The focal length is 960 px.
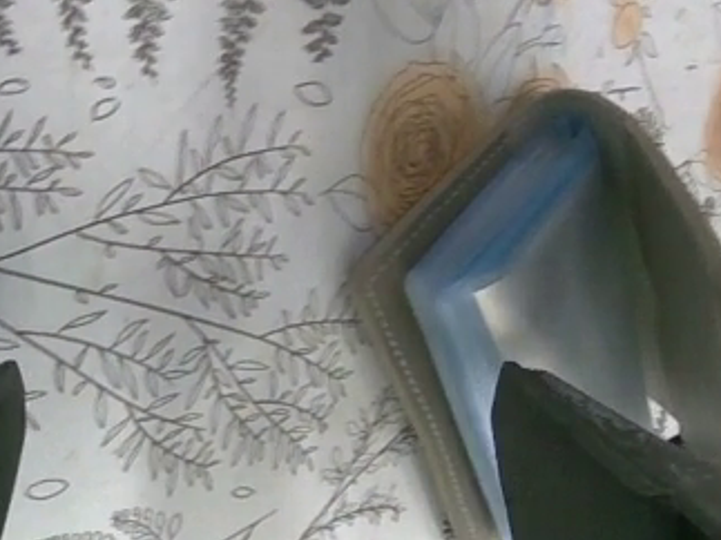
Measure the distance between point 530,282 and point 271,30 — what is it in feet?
0.256

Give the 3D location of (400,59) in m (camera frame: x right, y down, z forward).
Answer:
(0.008, -0.044, 0.203)

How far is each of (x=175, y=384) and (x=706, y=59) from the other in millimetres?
194

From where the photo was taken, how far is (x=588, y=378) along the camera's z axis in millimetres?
234

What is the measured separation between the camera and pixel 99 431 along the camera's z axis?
173 millimetres

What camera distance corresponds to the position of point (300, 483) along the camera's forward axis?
21.4 cm

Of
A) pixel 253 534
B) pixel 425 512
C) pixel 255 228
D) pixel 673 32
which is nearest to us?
pixel 255 228

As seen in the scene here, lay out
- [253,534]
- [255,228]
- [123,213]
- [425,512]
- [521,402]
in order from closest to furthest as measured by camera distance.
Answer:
[521,402] < [123,213] < [255,228] < [253,534] < [425,512]

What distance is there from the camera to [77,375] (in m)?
0.166

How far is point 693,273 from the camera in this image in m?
0.229

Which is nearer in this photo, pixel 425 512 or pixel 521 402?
pixel 521 402

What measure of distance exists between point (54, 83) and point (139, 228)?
3.1cm

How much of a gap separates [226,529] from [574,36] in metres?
0.146

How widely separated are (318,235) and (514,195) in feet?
0.150

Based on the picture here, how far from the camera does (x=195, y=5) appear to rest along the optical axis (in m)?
0.165

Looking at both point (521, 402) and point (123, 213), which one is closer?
point (521, 402)

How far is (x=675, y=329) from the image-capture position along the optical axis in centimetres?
24.2

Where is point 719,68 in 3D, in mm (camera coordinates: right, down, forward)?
(107, -61, 297)

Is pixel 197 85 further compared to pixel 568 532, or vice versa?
pixel 197 85

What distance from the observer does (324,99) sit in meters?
0.191

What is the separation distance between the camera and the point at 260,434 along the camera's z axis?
202 millimetres

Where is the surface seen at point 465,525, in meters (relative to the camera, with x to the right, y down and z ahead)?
(0.026, 0.066, 0.250)

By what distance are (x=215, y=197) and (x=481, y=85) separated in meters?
0.076
